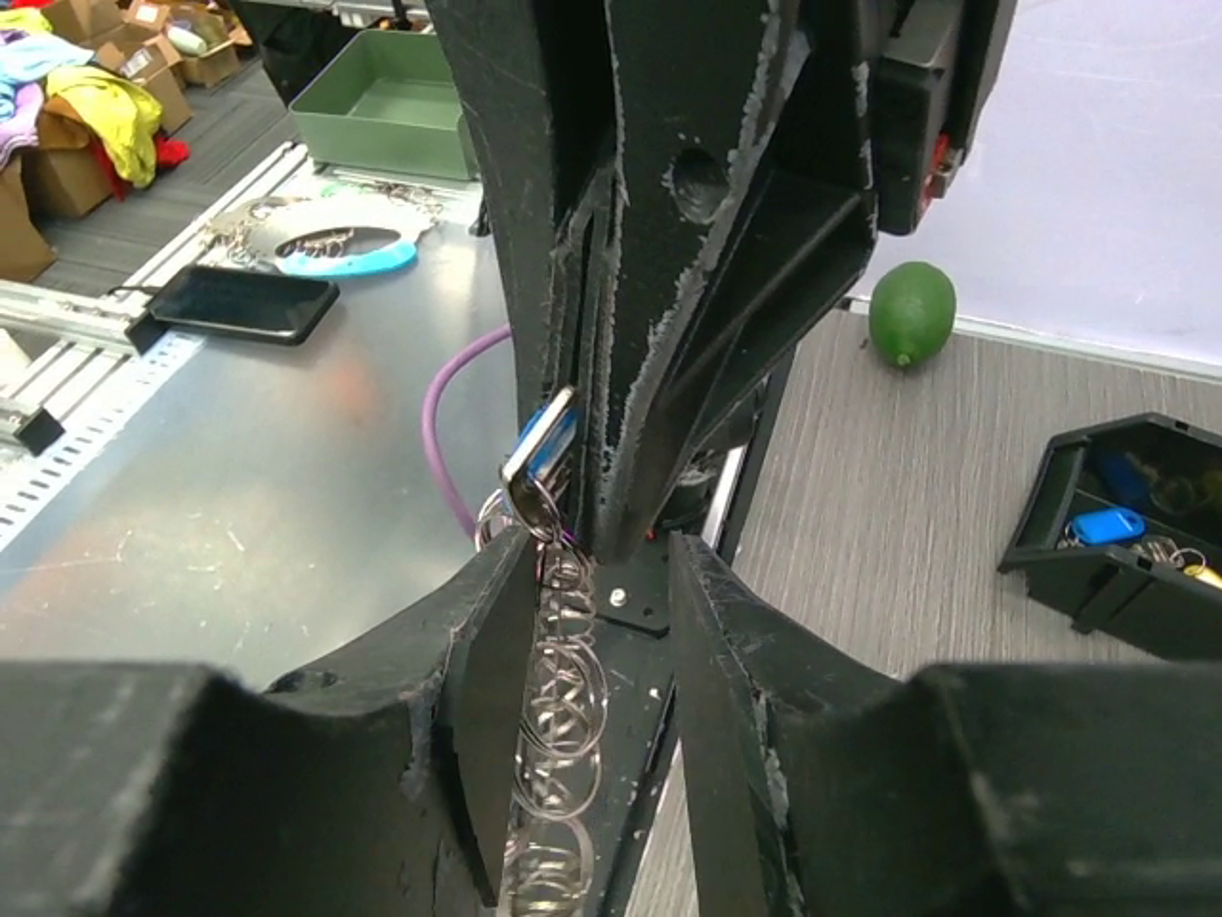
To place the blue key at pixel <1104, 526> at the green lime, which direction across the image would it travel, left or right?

left

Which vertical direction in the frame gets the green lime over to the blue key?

down

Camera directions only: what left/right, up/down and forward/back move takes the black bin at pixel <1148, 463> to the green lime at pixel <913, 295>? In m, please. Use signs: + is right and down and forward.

[-0.114, -0.123, +0.086]

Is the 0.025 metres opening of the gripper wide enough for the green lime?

no

